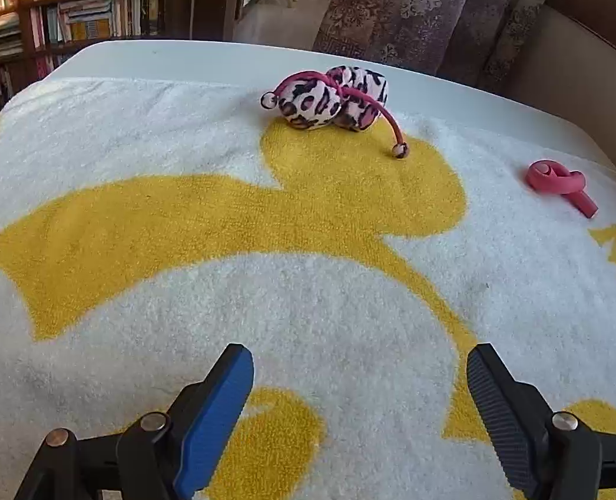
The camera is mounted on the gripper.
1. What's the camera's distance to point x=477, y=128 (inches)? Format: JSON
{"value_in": 13.4}
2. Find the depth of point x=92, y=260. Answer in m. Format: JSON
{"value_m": 0.169}
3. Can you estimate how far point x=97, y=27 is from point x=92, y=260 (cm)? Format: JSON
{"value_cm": 160.7}
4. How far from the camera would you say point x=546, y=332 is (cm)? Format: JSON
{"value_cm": 17.7}
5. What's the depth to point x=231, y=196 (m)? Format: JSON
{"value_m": 0.213}
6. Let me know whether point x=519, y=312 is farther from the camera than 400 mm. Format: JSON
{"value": false}
